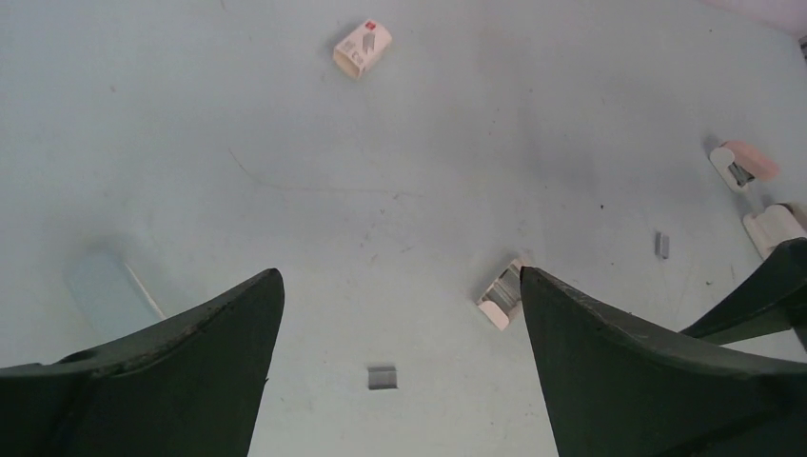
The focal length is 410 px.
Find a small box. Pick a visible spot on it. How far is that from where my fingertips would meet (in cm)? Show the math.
Where the fingertips would meet: at (401, 278), depth ≈ 14.9 cm
Small box: at (360, 49), depth ≈ 36.7 cm
Ahead = object depth − fingertip depth = 36.7 − 14.9 = 21.8 cm
Right of the fingertips ≈ -3.9 cm
Down from the fingertips ≈ -18.0 cm
Distance = √(ahead² + right² + down²) = √(21.8² + (-3.9)² + (-18.0)²) = 28.5 cm
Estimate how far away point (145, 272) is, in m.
0.276
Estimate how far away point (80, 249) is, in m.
0.267
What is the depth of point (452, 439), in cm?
31.1
